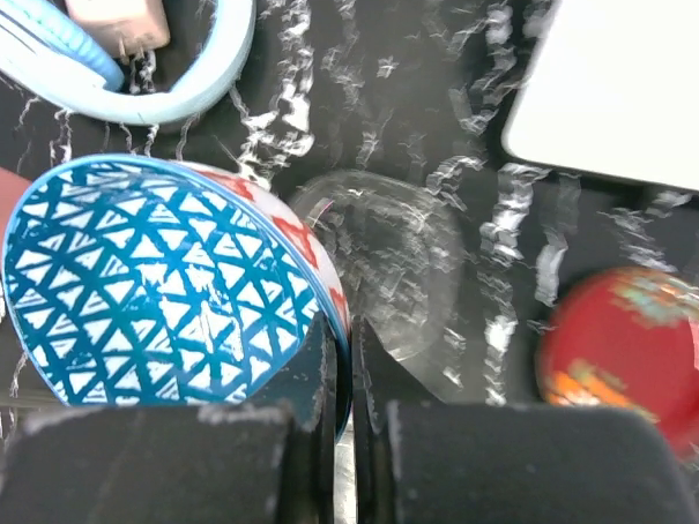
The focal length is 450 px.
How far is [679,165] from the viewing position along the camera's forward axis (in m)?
0.343

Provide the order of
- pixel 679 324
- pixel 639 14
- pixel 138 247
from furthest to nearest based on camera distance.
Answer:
pixel 679 324 > pixel 639 14 > pixel 138 247

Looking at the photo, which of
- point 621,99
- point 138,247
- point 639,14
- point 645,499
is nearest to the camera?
point 645,499

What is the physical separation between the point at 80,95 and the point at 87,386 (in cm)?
24.5

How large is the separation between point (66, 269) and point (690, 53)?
37.1 cm

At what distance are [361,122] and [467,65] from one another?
10.4 centimetres

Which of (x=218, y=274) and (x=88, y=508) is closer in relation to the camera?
(x=88, y=508)

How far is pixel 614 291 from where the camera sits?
1.210ft

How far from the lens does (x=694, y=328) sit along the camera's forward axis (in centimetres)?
36.8

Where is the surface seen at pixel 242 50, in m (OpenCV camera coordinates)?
(-0.083, -0.164, 0.348)

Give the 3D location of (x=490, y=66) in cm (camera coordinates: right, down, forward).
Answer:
(12.0, -16.7, 38.5)

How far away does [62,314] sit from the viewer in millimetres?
159

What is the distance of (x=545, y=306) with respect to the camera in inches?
14.94

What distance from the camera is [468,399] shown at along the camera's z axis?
37.7 cm

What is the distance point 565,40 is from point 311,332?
0.281 m

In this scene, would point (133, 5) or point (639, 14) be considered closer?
point (639, 14)

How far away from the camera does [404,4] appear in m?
0.386

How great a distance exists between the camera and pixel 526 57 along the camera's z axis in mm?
385

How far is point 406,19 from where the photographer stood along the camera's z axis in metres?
0.386

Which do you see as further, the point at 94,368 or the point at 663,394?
the point at 663,394

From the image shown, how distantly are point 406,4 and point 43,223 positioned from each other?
1.153 feet

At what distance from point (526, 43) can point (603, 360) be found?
0.277 m

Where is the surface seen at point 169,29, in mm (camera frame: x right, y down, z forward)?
(-154, -198, 384)
